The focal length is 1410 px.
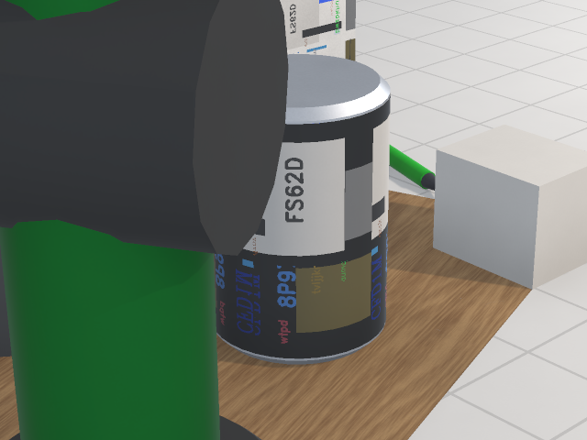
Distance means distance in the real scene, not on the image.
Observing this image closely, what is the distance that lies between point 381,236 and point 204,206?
22.3 cm

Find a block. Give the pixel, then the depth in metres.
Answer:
[513,204], 0.623 metres

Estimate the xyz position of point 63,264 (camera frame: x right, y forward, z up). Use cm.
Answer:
(-6.1, 37.2, -1.2)

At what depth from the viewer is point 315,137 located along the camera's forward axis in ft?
1.73

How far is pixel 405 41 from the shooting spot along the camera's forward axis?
97.4cm

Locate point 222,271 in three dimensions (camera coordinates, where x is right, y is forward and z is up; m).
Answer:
(-0.029, 0.566, -0.021)

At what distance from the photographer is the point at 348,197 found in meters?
0.54

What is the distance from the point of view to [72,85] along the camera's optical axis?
34.3cm

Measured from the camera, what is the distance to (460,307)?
614 millimetres

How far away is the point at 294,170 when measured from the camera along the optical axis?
0.53m

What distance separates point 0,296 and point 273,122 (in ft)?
0.69

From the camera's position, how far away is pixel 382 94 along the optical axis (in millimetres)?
545

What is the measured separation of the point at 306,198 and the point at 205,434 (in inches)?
5.73

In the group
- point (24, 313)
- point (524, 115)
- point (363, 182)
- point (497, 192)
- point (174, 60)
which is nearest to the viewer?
point (174, 60)

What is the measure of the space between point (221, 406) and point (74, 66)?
22.7 cm

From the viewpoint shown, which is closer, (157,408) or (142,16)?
(142,16)

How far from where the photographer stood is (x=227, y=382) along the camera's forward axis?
55.8cm

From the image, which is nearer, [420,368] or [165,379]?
[165,379]
